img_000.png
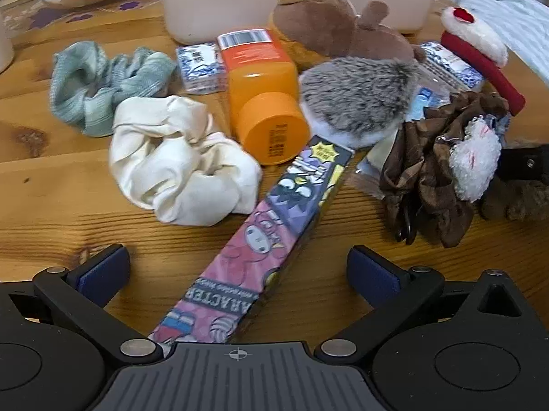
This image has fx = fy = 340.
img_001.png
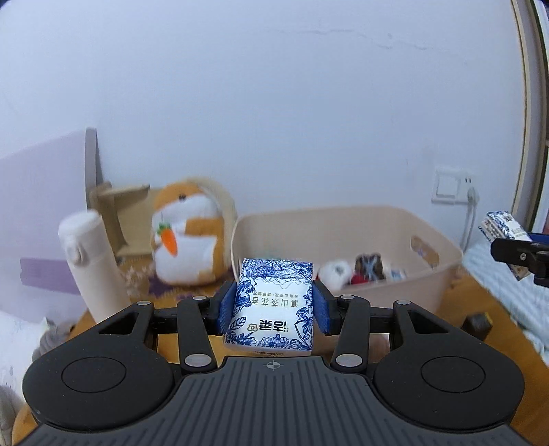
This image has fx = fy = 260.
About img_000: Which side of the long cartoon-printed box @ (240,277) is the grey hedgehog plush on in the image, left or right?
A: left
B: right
B
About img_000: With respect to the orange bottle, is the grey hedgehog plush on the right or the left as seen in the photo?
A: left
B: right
B
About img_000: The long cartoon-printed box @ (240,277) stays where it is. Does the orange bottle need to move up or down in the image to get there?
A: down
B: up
A
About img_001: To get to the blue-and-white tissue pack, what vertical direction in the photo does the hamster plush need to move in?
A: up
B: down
B
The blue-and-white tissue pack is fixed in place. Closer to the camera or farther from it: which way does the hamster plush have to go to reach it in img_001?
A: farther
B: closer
B
